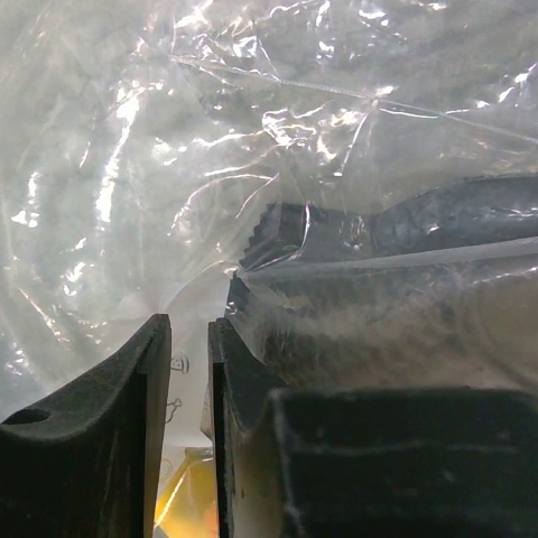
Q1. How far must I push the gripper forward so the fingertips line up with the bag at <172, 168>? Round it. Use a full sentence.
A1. In the gripper's forward direction, the gap from the tips to the bag at <172, 168> measures 0.05 meters.

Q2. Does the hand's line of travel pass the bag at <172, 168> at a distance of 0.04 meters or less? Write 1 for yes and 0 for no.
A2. 1

